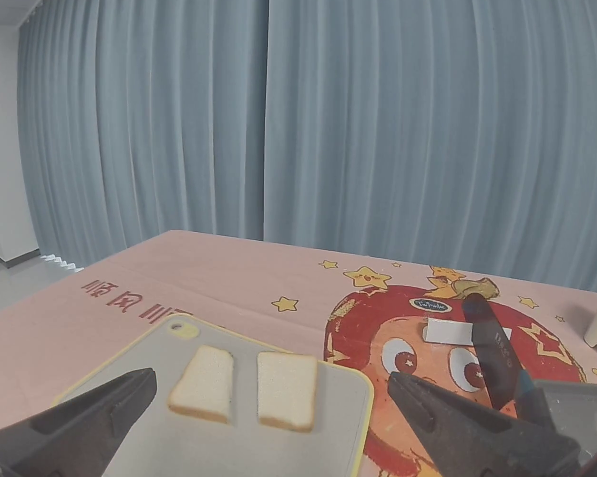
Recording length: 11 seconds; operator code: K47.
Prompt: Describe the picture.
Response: Two slices of white bread lie on a yellow-edged board on a pink cartoon-printed tablecloth, with blue-grey curtains behind and dark gripper fingers in front.

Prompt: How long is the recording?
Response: 11 seconds

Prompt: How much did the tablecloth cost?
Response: Can't tell from the photo.

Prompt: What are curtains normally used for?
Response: They are used to block light and give privacy.

Prompt: Tell me the distance between the camera and the spot at pixel <164, 129>.
Response: 1.141 m

Prompt: How much further from the camera does the spot at pixel <56, 161> appear to be than the spot at pixel <382, 298>?
Response: 1.096 m

